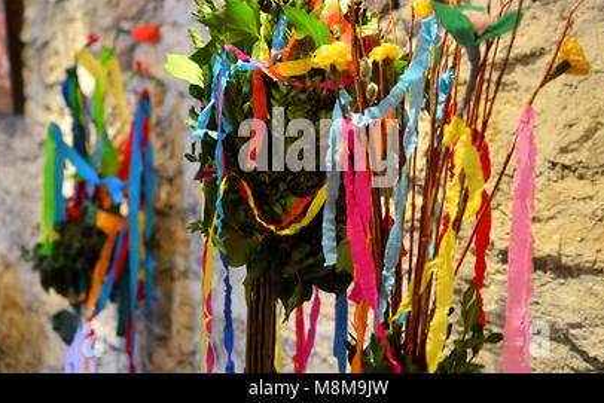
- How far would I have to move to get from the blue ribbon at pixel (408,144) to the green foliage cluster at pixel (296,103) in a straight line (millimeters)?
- 150 mm or so.
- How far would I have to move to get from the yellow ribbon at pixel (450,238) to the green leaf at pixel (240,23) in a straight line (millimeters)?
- 373 mm or so.
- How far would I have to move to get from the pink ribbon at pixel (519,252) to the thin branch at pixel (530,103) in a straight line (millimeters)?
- 159 mm or so.
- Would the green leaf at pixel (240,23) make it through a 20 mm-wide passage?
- no
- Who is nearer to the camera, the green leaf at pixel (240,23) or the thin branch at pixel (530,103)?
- The thin branch is closest.
